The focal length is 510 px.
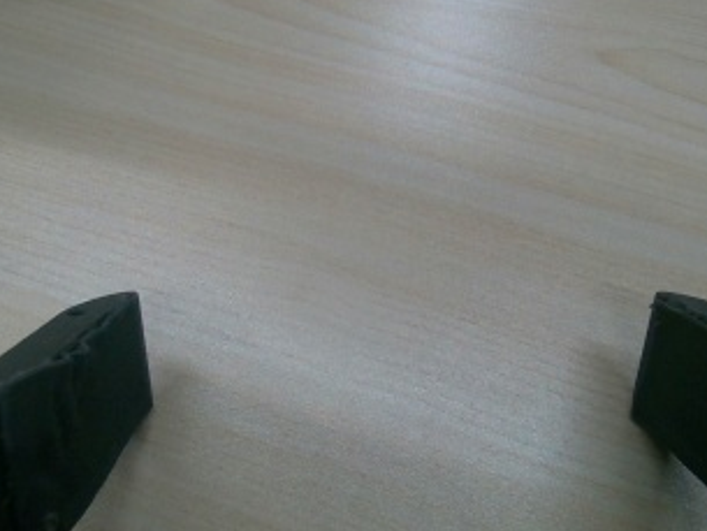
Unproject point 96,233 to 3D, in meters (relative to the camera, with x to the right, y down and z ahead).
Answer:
(-0.061, -0.008, 0.118)

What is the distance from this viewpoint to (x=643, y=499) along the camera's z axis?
0.10 m

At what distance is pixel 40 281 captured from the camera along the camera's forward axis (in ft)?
0.37

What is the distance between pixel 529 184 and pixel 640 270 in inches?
1.27

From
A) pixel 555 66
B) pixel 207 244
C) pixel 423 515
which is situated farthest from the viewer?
pixel 555 66

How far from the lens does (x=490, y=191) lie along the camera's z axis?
12.5 centimetres

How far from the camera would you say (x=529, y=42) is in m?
0.15

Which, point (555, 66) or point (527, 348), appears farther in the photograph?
point (555, 66)

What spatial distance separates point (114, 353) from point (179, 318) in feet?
0.12

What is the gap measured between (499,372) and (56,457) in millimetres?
80

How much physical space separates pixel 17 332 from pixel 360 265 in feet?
0.25

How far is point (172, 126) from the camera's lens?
133 millimetres

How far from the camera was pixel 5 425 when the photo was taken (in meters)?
0.05

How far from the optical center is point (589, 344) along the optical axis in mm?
108

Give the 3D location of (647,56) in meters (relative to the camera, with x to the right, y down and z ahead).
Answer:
(0.085, -0.060, 0.147)

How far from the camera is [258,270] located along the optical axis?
4.51 inches

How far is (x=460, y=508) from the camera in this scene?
94 mm

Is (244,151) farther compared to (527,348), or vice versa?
(244,151)

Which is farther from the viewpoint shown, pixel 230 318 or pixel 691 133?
pixel 691 133

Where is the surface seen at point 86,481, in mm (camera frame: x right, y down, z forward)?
(-36, 29, 66)

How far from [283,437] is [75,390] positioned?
0.04 meters

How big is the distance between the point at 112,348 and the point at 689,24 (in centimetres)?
18.0

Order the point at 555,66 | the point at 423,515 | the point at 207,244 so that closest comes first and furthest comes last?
1. the point at 423,515
2. the point at 207,244
3. the point at 555,66
